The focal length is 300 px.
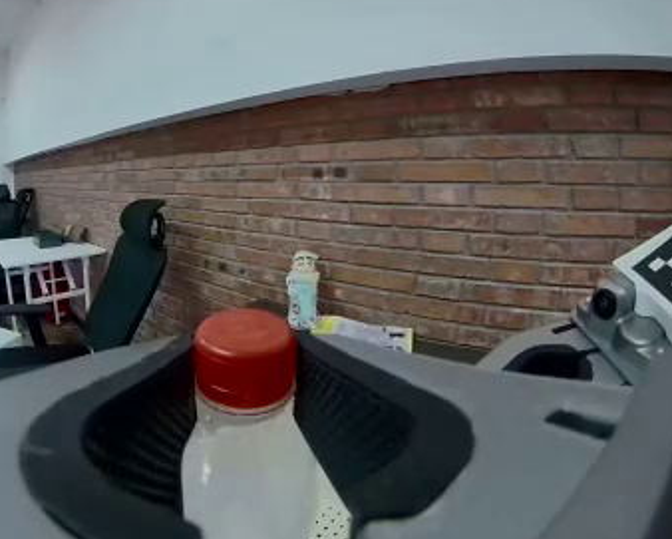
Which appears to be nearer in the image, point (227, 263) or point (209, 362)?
point (209, 362)

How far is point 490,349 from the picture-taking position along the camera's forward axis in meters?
0.825

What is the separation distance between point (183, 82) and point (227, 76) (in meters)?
0.220

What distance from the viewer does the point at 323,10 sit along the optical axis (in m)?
0.610

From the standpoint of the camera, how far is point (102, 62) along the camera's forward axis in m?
0.978

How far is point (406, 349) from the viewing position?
31.82 inches

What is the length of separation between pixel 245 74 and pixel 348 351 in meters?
0.899

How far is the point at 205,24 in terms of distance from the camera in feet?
2.389

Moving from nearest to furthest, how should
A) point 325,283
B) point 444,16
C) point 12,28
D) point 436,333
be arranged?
point 444,16
point 436,333
point 325,283
point 12,28

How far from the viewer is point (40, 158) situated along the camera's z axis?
180.4 cm

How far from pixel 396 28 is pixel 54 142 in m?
2.259

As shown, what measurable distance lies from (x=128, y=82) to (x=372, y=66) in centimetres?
110.5

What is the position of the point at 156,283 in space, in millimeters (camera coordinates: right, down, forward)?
(-567, 70, 867)

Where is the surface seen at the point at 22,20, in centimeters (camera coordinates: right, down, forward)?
(-335.8, -265.5, 135.6)

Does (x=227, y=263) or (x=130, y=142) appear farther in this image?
(x=130, y=142)

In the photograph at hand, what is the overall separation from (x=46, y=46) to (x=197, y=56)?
2.178 metres

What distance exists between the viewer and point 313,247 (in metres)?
0.949

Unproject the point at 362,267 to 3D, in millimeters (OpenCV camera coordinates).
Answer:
(78, -5, 907)

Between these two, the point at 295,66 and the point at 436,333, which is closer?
the point at 295,66

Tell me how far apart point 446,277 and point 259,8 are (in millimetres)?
935

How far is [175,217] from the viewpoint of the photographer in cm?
115.9

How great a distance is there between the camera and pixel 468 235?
2.567 feet

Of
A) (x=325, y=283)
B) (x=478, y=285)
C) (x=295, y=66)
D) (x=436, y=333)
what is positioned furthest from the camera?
(x=325, y=283)
